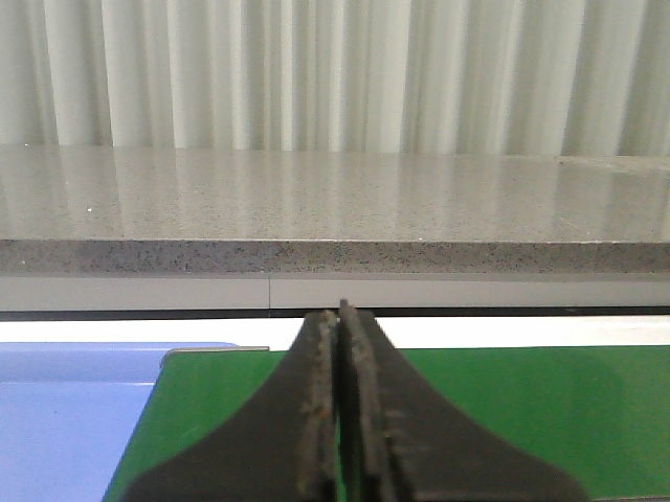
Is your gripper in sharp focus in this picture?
No, the gripper looks blurry, while the slab behind it is clearer.
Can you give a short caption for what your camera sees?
A dark gripper reaches over a green surface in front of a speckled stone-like slab.
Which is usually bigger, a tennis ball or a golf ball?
A tennis ball
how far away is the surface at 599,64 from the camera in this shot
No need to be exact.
103 cm
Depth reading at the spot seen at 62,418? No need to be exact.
41 cm
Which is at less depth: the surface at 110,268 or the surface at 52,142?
The surface at 110,268
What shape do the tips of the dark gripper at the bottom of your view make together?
A pointed, triangular shape
